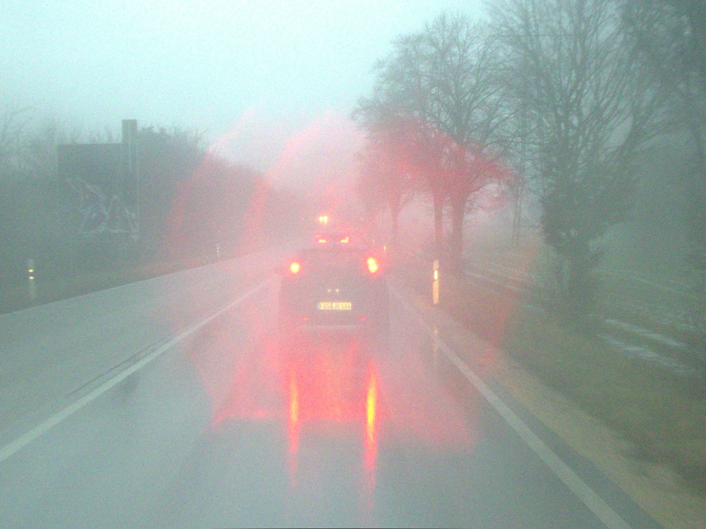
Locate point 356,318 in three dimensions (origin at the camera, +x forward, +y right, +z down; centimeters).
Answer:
(2142, 4, 77)

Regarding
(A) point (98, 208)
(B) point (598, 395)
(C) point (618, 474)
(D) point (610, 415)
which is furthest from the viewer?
(A) point (98, 208)

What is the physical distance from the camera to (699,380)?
2296 centimetres

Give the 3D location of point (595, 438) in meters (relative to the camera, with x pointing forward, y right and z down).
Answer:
(11.83, 1.89, 1.35)

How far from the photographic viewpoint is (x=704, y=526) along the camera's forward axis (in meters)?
8.35

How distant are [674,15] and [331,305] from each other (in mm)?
6114

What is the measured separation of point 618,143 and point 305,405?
15.1 metres

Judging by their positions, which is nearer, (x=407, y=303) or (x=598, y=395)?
(x=598, y=395)

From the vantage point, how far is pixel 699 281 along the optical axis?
2292 cm

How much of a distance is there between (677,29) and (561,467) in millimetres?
11043

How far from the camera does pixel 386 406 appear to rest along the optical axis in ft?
69.7

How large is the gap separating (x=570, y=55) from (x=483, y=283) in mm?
6031

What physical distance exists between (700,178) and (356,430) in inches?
265

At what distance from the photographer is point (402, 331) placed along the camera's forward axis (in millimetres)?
21410

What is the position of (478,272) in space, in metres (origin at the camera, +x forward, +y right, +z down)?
(33.91, 2.82, 0.18)

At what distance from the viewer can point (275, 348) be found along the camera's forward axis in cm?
2133

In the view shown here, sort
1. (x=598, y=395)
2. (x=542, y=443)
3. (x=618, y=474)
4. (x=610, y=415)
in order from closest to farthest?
(x=618, y=474)
(x=542, y=443)
(x=610, y=415)
(x=598, y=395)

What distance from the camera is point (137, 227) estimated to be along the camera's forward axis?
59.2m

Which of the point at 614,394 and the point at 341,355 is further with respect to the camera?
the point at 341,355

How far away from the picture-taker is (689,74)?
73.8 feet

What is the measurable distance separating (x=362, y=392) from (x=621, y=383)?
5.94 meters

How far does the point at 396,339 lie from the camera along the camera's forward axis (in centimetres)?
2134

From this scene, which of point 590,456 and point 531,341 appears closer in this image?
point 590,456
